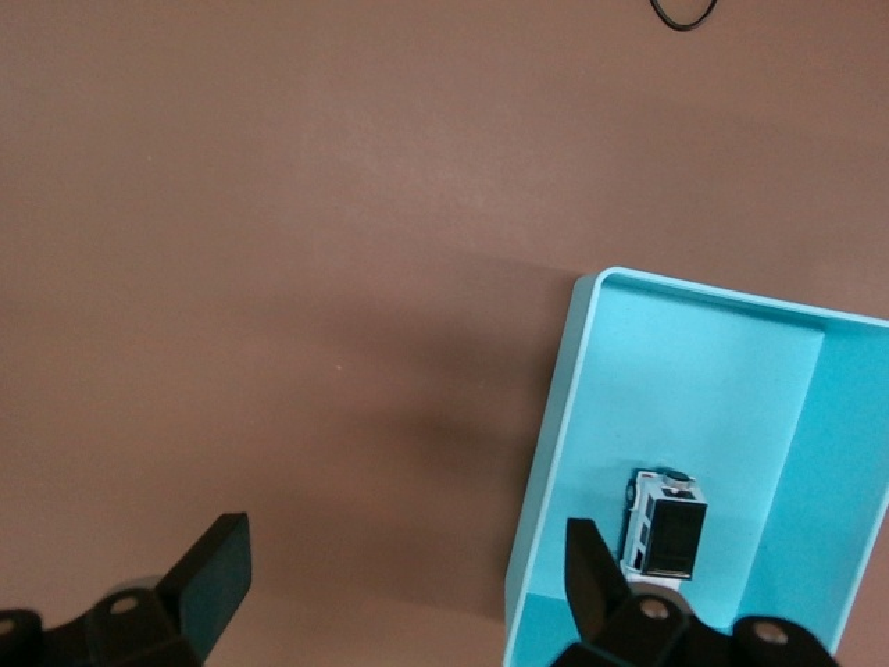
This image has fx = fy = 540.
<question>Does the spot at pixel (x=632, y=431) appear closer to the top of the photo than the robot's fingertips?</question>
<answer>Yes.</answer>
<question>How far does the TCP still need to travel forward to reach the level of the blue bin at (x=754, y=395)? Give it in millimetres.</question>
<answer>Estimated 302 mm.</answer>
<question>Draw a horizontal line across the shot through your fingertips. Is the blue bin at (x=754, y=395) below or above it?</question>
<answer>In the shot, the blue bin at (x=754, y=395) is above the fingertips.</answer>
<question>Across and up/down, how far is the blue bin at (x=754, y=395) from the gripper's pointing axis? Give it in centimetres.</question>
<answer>Shift 28.4 cm right and 2.8 cm down.</answer>
